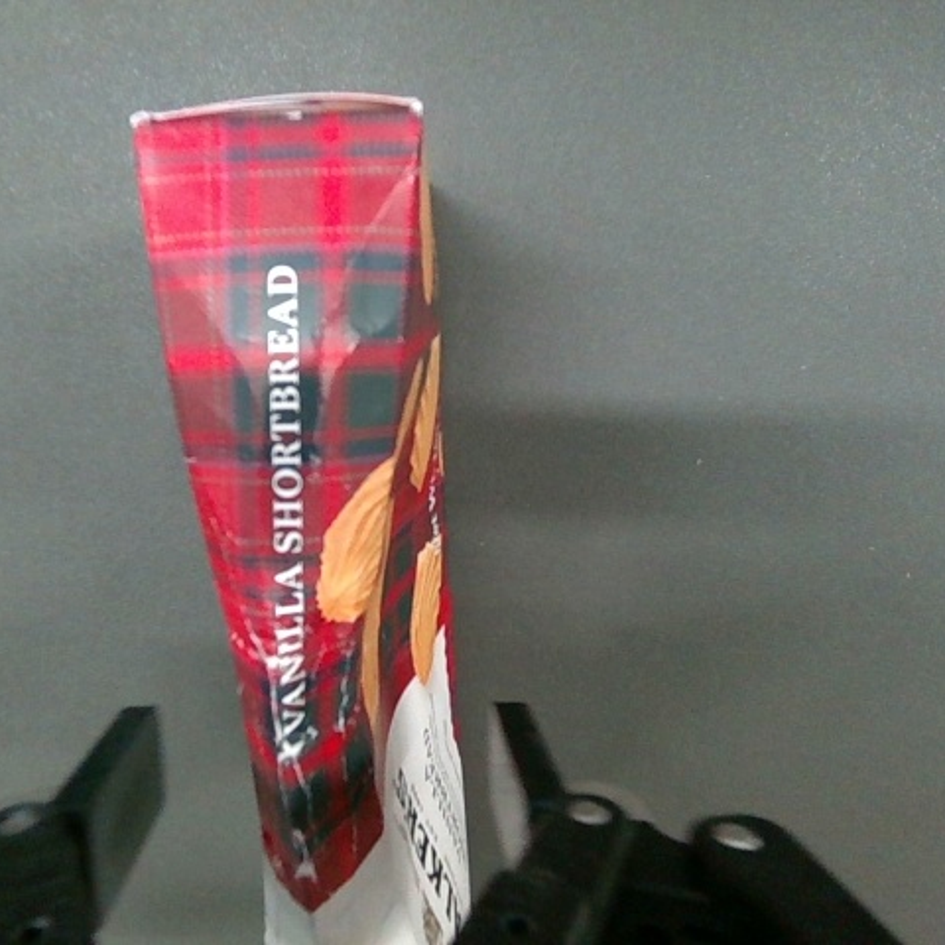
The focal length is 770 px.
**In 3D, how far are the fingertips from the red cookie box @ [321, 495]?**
3.0in

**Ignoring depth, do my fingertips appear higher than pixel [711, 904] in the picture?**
yes

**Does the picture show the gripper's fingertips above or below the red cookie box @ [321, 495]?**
below

